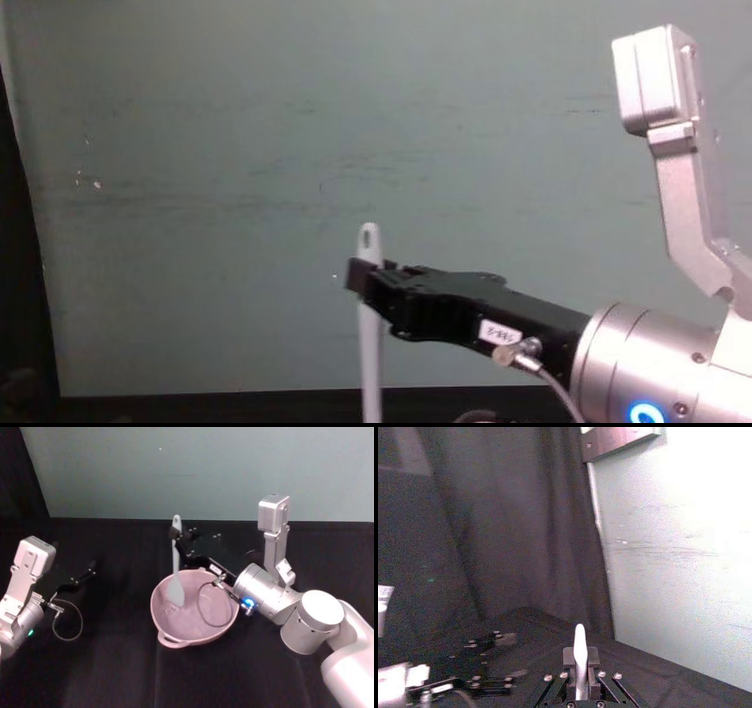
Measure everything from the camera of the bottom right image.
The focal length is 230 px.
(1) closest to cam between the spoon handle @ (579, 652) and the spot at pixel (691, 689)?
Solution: The spoon handle @ (579, 652) is the nearer one.
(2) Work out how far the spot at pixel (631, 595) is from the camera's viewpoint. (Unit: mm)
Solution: Its depth is about 845 mm.
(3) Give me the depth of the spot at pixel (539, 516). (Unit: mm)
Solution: That's 813 mm.
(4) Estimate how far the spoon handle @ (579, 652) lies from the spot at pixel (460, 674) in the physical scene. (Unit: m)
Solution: Just about 0.247 m.
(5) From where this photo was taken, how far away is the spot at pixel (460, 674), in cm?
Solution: I'd say 31.4 cm.
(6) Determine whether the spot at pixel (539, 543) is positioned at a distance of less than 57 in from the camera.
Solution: yes
